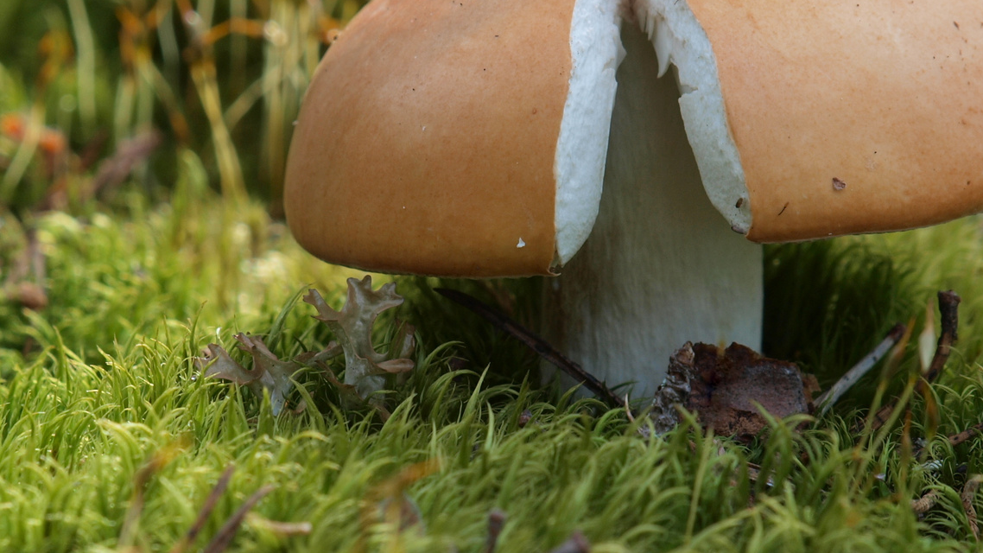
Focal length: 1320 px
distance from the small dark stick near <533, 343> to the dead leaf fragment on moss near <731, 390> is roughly 1.9 cm
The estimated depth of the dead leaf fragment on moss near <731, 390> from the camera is 12.0 cm.
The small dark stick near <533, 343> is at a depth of 12.5 cm.
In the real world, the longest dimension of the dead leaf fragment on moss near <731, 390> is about 1.4 cm.
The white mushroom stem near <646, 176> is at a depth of 12.3 cm.
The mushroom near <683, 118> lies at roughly 11.1 cm from the camera.
